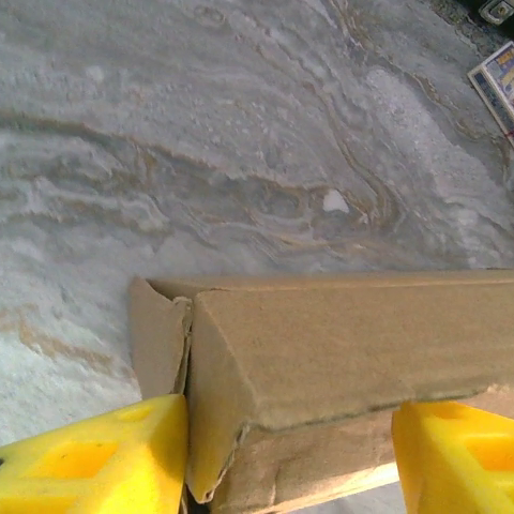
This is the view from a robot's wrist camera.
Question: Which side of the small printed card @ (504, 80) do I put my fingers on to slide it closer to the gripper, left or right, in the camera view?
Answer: Right.

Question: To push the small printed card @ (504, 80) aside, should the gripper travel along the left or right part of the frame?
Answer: Right.

